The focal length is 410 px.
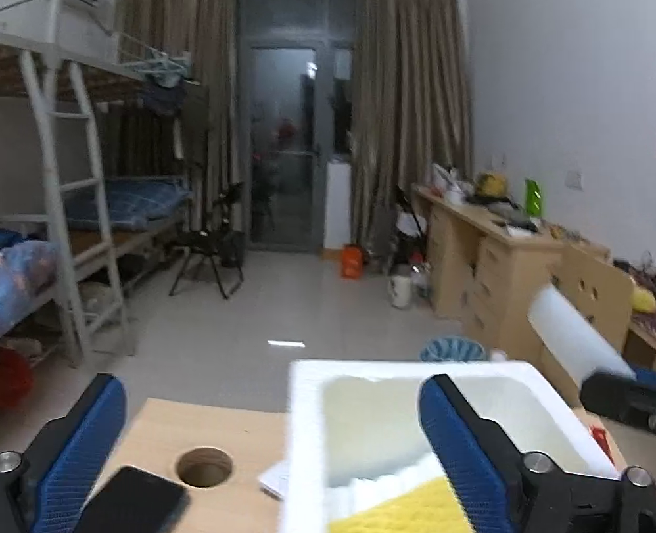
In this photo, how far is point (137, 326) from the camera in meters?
2.124

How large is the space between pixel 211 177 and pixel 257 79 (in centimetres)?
99.9

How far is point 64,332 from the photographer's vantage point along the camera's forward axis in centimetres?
156.5

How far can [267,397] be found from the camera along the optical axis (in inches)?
65.24

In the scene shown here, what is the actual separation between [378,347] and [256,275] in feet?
4.433

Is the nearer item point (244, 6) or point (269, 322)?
point (269, 322)

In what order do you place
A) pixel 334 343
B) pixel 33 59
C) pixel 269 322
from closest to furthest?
pixel 33 59
pixel 334 343
pixel 269 322

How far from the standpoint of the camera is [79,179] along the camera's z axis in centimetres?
292.0

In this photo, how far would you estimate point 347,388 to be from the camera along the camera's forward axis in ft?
0.811

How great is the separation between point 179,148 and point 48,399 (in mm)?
2178

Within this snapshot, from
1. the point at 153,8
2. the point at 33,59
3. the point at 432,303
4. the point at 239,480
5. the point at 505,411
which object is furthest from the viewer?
the point at 153,8

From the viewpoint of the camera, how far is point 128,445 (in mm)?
352

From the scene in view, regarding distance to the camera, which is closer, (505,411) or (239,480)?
(505,411)

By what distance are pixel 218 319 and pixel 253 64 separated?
2376 mm

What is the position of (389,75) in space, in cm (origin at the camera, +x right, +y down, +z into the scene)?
(57.1, -163.4, 320.0)

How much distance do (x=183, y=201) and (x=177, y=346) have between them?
1592 mm

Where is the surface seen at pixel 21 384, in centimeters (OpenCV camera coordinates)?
(-114.7, 46.2, 116.8)

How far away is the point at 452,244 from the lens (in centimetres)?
238.2

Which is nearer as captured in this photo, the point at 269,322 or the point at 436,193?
the point at 269,322

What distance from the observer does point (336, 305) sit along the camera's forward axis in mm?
2680

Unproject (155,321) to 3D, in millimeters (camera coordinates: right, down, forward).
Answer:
(-1003, 324, 2208)

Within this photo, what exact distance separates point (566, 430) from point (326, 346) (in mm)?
1978

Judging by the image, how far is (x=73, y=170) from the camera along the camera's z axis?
2799mm
